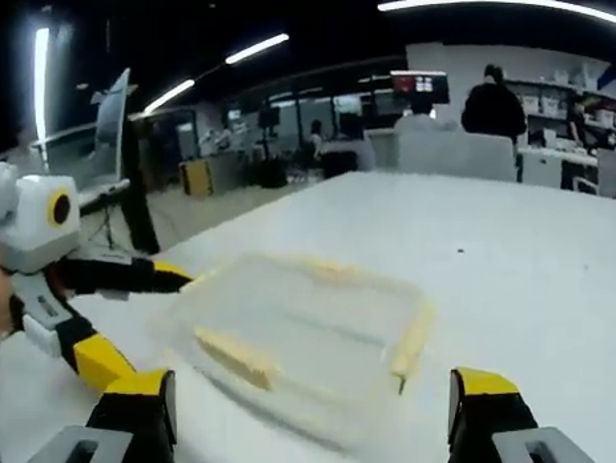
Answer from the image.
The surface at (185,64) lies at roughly 397 cm from the camera.
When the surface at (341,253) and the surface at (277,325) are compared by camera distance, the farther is the surface at (341,253).
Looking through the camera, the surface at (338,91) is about 451 cm away.
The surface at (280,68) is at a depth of 448 cm.
